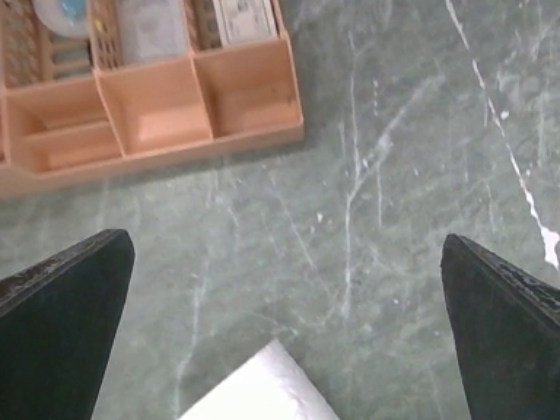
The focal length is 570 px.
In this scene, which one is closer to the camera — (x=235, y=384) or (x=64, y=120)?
(x=235, y=384)

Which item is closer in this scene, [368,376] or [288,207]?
[368,376]

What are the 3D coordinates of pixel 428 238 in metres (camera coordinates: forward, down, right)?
(0.523, 0.026, 0.137)

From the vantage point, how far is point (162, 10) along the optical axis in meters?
0.558

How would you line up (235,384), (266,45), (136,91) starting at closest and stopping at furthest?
1. (235,384)
2. (266,45)
3. (136,91)

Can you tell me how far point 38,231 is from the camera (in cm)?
54.8

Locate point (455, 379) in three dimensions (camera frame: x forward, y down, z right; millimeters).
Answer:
(498, 147, 153)

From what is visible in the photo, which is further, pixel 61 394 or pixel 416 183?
pixel 416 183

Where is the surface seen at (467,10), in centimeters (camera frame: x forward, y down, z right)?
(56.3, -20.4, 19.2)

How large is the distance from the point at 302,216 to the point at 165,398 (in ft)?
0.657

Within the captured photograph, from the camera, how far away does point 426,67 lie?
55.4cm

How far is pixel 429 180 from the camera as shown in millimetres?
533

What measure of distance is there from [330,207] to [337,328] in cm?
11.0

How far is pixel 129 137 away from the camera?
20.78 inches

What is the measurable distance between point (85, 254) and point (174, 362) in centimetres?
41.7

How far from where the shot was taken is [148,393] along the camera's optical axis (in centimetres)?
51.4

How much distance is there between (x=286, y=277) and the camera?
0.525m

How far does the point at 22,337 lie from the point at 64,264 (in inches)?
0.83

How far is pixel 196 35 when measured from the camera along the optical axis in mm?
534

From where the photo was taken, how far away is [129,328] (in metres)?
0.525

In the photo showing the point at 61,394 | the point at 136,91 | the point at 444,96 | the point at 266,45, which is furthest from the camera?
the point at 444,96

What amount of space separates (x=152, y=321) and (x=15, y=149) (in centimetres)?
18.9

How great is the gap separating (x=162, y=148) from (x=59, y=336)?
43.3cm
